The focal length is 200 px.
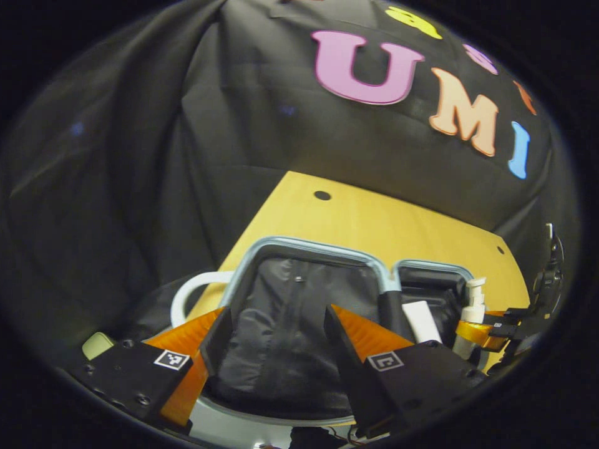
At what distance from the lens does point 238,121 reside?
0.560m

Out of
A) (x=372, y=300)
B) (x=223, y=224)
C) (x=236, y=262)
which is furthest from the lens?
(x=223, y=224)

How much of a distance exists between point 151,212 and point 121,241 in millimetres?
150

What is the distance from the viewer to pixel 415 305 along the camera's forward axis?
0.286 m

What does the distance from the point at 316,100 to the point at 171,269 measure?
0.875 m

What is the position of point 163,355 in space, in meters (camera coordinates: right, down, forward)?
(-0.057, 0.064, 0.053)

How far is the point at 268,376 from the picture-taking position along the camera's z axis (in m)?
0.164

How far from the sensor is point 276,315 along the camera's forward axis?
237 mm

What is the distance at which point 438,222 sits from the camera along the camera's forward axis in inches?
23.29

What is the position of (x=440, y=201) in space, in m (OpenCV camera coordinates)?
(0.548, -0.101, 0.626)

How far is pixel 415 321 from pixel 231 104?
796 millimetres

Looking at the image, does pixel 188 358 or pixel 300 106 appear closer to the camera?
pixel 188 358

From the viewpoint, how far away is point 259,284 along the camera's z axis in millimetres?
272

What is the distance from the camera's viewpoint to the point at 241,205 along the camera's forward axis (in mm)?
767

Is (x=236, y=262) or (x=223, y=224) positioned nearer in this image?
(x=236, y=262)

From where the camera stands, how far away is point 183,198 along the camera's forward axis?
0.624 meters

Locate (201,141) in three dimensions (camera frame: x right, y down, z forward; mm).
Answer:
(-329, -327, 570)

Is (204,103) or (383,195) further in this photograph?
(383,195)

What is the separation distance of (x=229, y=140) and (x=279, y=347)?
67.2cm

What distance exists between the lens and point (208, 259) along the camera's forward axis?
838 millimetres

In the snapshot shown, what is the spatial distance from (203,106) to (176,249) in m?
0.614

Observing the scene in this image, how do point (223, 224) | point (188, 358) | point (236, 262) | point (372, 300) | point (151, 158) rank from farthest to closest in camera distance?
point (223, 224), point (151, 158), point (236, 262), point (372, 300), point (188, 358)

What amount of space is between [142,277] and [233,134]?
2.204 ft
